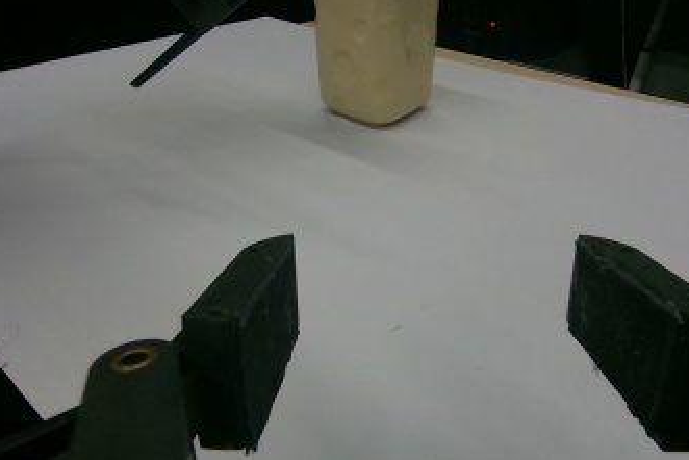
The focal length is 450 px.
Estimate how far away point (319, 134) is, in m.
0.37
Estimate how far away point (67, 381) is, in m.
0.19
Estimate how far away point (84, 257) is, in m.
0.25
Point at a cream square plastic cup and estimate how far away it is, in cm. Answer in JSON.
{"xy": [375, 21], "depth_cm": 32.6}
